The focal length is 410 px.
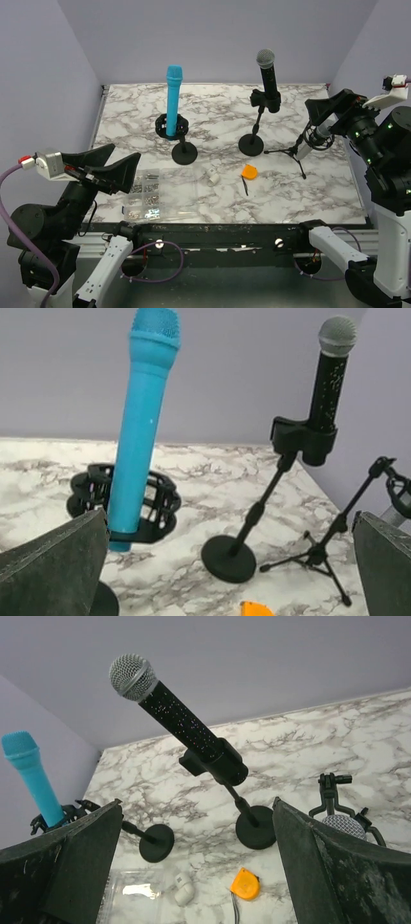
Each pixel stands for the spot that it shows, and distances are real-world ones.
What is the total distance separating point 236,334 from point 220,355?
0.059m

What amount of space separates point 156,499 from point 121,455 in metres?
0.055

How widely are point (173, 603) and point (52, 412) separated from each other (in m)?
0.465

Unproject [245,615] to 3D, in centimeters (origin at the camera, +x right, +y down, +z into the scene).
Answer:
(6.6, 25.7, 67.7)

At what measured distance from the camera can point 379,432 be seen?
100.9 centimetres

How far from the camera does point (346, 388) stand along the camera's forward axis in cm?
109.7

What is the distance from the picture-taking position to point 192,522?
0.841 m

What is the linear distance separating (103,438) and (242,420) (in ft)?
1.217

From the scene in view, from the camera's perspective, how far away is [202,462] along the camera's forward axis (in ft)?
3.362

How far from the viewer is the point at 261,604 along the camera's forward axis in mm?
700

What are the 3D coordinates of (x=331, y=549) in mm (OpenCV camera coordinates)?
(293, 203, 925)

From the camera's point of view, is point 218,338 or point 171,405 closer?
point 218,338

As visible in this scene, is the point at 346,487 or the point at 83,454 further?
the point at 346,487

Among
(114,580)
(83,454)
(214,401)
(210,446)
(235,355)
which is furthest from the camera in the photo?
(210,446)

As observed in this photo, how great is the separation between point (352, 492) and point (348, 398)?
0.844 feet

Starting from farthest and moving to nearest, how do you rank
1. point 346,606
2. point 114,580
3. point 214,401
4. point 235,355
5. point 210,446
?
point 210,446
point 214,401
point 235,355
point 346,606
point 114,580

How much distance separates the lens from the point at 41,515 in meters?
0.727

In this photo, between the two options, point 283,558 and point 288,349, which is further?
point 288,349

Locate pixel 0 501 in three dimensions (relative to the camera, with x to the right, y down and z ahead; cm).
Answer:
(-34.3, 6.7, 72.4)

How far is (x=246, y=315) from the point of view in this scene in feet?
2.973

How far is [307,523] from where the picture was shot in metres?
0.972

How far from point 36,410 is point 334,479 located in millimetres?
764

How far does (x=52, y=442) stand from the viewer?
0.891 metres
